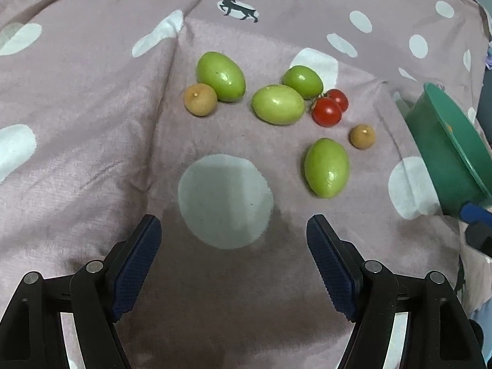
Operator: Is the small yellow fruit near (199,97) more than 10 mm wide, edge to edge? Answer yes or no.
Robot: Yes
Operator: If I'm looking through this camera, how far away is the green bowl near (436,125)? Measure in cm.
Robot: Roughly 19.9 cm
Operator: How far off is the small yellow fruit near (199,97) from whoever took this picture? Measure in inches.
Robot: Roughly 7.1 in
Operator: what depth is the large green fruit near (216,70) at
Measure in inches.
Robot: Roughly 7.5 in
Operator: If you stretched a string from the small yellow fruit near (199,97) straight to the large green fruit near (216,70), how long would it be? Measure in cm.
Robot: Roughly 3.0 cm
